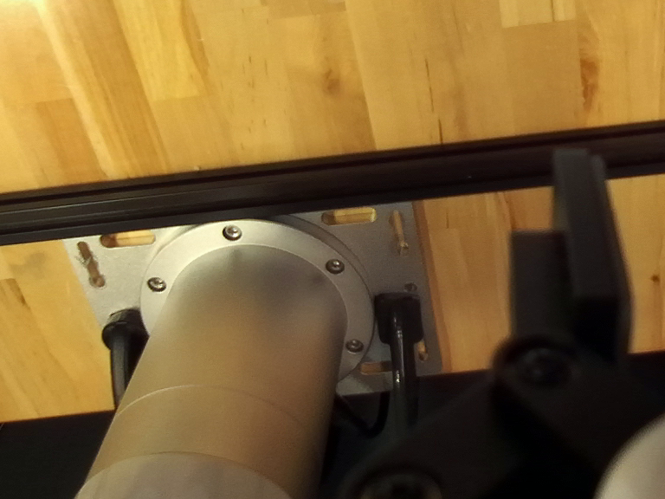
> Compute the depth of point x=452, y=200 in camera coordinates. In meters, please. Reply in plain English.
From the lens, point x=452, y=200 is about 0.476 meters away.
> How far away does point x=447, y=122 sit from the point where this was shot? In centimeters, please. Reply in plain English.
Point x=447, y=122 appears at a camera distance of 45.4 centimeters.
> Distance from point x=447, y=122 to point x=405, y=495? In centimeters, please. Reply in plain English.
The 3D distance between point x=405, y=495 and point x=447, y=122 comes to 37.5 centimeters.
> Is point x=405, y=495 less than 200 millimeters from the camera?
Yes.
